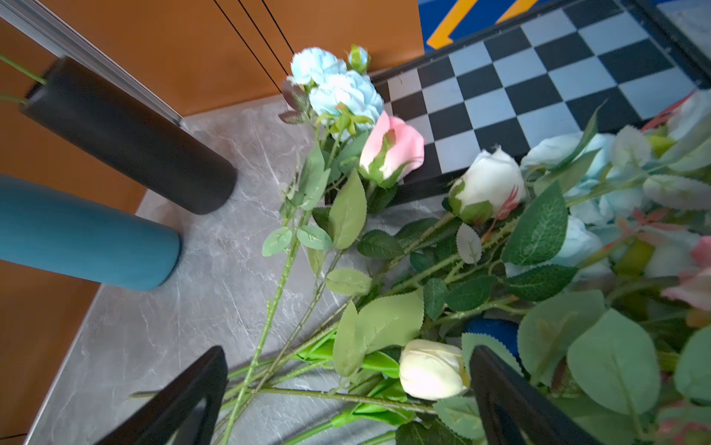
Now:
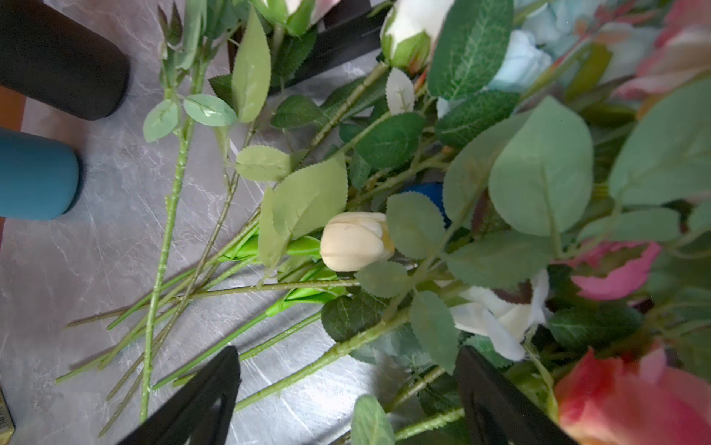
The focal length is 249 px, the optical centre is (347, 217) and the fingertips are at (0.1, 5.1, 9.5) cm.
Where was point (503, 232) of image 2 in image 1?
[581, 397]
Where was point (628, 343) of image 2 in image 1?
out of view
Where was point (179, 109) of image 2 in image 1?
[293, 235]
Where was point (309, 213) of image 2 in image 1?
[385, 332]
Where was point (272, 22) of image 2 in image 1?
[368, 179]
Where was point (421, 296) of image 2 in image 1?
out of view
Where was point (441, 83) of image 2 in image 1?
[512, 256]
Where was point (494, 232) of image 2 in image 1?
[571, 394]
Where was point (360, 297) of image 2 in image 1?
[436, 428]
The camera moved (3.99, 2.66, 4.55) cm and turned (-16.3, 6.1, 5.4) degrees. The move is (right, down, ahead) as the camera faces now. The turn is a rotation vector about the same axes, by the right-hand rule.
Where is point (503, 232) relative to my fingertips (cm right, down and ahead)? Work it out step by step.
Same point in image 1: (581, 397)
Lens distortion: small, but non-square pixels can throw off triangulation
Depth by eye ≈ 10.3 cm
Right of the camera = (x − centre x) × depth ÷ focal length = (503 − 347) × 10.3 ÷ 249 = 6.5 cm
Down from the camera = (y − centre y) × depth ÷ focal length = (232 − 217) × 10.3 ÷ 249 = 0.6 cm
From the fingertips = (right, down, depth) − fingertips = (6.5, 0.6, 10.3) − (0.1, 5.1, 9.5) = (6.4, -4.5, 0.8) cm
Between the fingers? no
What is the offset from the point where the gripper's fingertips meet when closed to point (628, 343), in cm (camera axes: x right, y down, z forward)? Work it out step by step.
Same point in image 1: out of view, so can't triangulate
Depth by eye ≈ 11.6 cm
Right of the camera ≈ 13.1 cm
Down from the camera ≈ 5.5 cm
From the fingertips = (right, down, depth) − fingertips = (13.1, 5.5, 11.6) − (0.1, 5.1, 9.5) = (13.0, 0.4, 2.1) cm
Between the fingers? no
